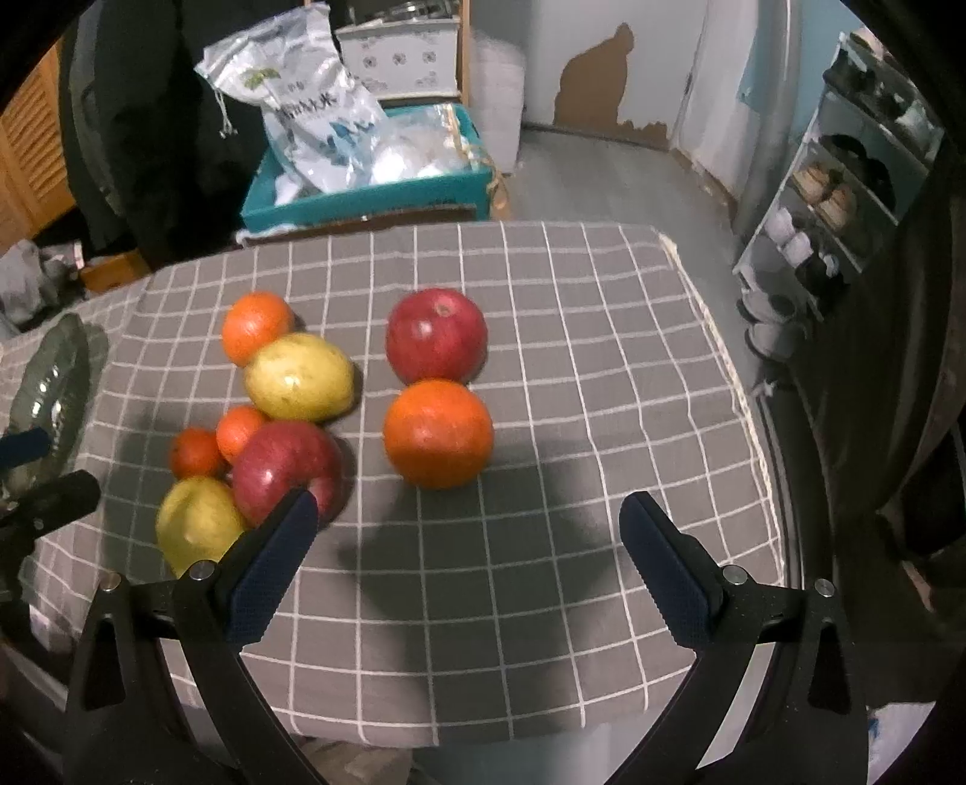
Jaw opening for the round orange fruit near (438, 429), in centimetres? 6.5
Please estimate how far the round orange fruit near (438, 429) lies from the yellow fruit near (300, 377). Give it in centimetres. 9.4
